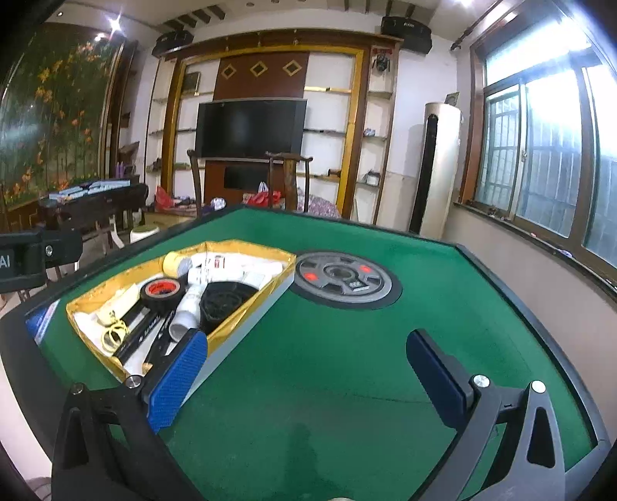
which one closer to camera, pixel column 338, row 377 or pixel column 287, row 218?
pixel column 338, row 377
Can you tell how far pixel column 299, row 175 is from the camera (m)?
2.33
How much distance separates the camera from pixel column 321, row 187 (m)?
2.35
